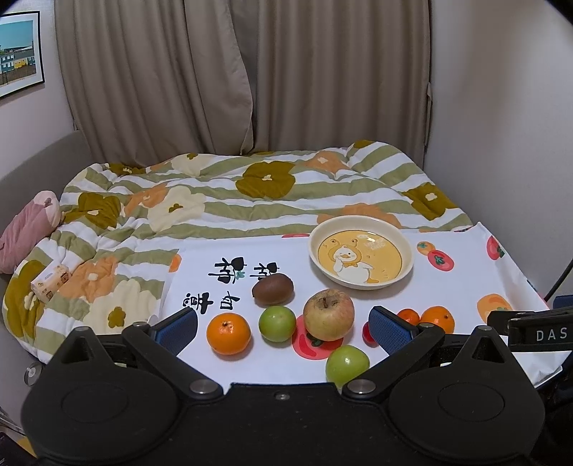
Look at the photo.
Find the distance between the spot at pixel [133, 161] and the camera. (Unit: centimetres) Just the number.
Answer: 141.5
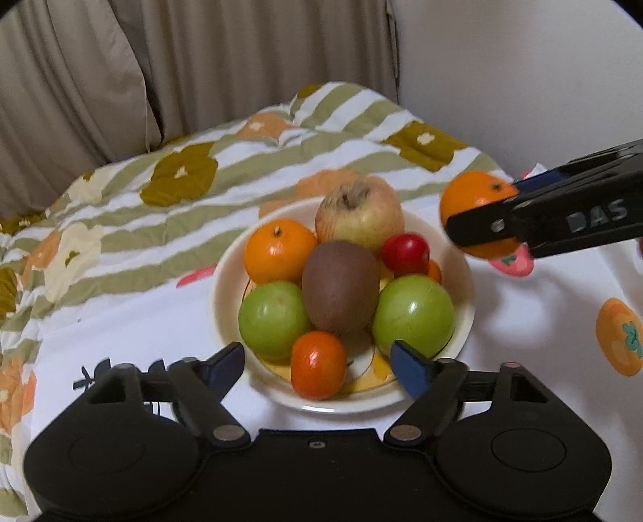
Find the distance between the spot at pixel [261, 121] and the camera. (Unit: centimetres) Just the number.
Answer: 92.4
